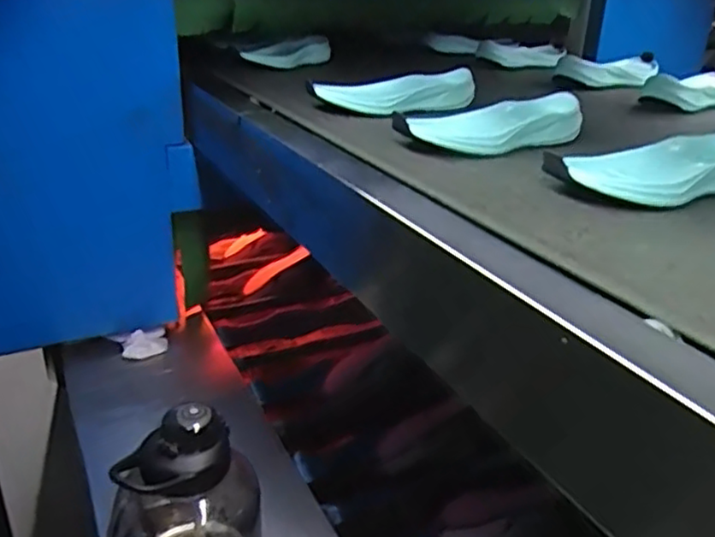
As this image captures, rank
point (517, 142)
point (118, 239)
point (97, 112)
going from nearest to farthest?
point (517, 142) → point (97, 112) → point (118, 239)

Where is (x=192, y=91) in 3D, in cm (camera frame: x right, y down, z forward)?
(-23.2, -24.9, 95.0)

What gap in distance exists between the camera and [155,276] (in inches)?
50.22

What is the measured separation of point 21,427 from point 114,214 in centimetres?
40.2

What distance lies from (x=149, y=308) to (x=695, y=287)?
1.123m

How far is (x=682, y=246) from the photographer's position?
18.42 inches

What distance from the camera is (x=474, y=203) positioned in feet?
1.735

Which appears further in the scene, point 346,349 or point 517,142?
point 346,349

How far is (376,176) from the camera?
57.5 cm

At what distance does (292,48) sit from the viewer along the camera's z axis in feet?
3.839

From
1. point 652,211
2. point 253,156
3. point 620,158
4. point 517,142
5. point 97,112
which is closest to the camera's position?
point 652,211

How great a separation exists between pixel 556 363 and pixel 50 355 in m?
0.797

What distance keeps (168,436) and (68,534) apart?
87.8cm

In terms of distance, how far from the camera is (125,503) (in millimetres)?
597

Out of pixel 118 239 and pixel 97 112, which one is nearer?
pixel 97 112

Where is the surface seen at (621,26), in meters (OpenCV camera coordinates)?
(0.517, -0.475, 1.320)

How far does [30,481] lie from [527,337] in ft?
3.314

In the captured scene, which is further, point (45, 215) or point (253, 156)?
point (45, 215)

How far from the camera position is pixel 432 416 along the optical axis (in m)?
0.964

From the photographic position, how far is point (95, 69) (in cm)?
78.2

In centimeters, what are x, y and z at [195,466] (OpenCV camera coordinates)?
(-13.5, 16.5, 56.0)

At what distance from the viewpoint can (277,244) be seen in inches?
61.29

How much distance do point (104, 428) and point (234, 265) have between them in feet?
2.178
